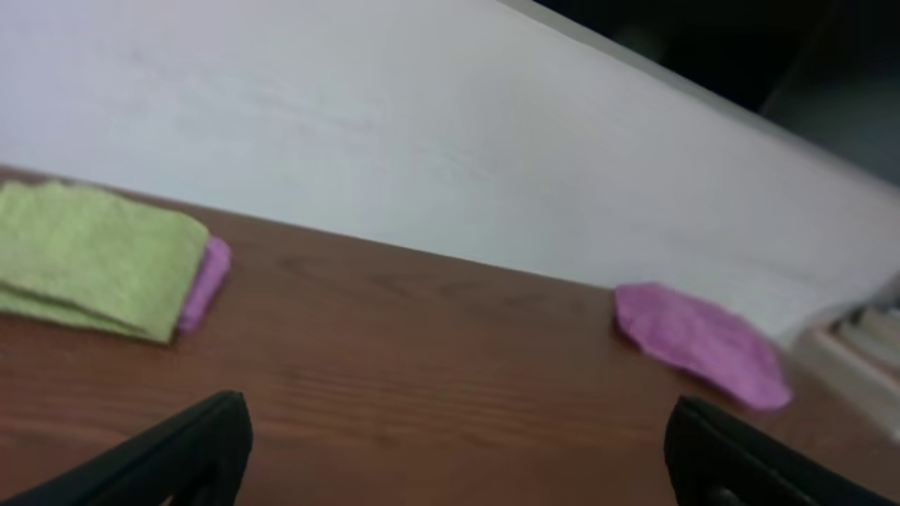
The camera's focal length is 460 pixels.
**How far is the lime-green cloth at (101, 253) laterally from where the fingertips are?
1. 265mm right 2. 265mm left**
2.

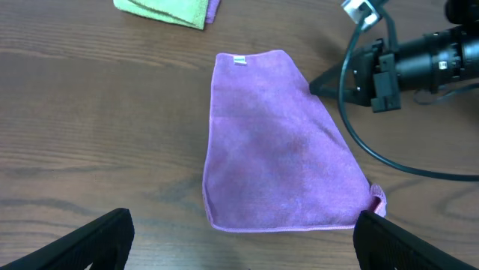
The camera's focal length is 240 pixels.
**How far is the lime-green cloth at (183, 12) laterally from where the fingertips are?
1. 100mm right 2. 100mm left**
2.

